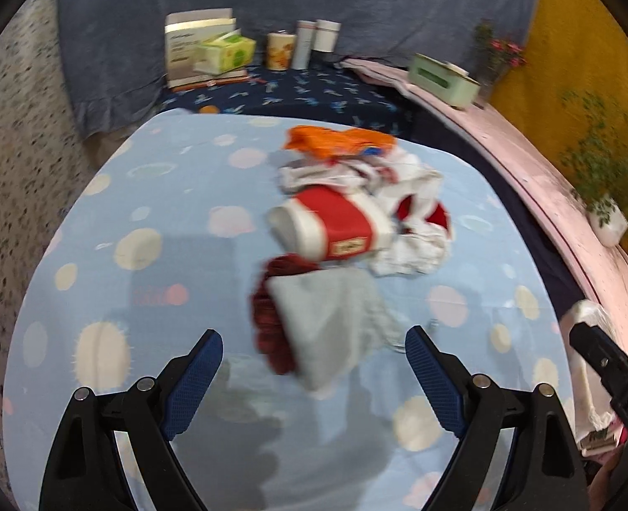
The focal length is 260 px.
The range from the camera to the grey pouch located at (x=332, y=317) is 6.6 inches.
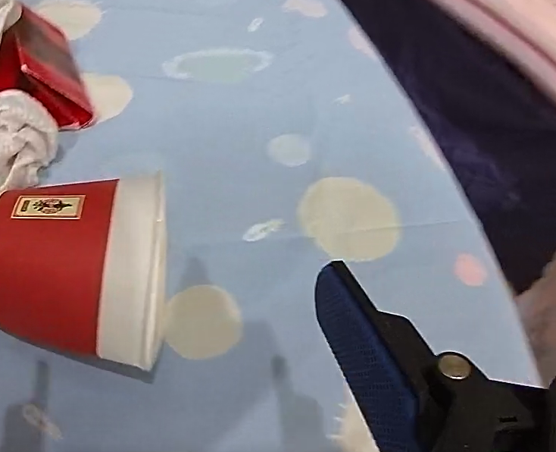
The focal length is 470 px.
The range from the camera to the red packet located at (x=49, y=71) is 8.5 inches.
